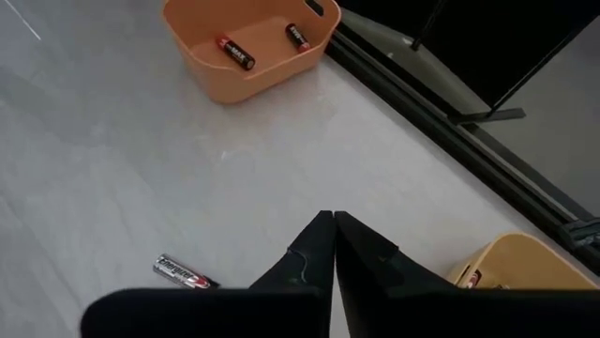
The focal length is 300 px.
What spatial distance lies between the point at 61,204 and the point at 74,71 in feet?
0.451

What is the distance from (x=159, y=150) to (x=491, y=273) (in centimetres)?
29.3

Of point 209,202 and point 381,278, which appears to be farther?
point 209,202

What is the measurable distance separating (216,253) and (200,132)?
111 millimetres

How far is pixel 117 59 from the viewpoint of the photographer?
0.304 m

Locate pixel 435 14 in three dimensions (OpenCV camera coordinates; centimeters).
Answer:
(65.6, -77.1, 149.6)

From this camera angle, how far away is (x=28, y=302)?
7.94 inches

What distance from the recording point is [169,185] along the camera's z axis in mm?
252

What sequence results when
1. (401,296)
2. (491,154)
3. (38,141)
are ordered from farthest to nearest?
(491,154) → (38,141) → (401,296)

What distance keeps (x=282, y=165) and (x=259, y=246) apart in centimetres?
7.5

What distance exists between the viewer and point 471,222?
275mm

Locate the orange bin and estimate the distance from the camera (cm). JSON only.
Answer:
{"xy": [248, 47], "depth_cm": 33.2}

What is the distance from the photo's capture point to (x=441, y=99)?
1.529m

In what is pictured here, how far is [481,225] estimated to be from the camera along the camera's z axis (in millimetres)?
275

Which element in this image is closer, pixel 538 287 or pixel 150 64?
pixel 538 287

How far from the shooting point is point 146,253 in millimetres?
226

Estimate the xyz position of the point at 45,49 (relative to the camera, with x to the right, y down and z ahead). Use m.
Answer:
(-0.254, -0.119, 0.297)

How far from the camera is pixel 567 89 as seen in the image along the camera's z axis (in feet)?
5.603

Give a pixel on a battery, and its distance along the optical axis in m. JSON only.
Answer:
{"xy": [185, 273], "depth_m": 0.217}
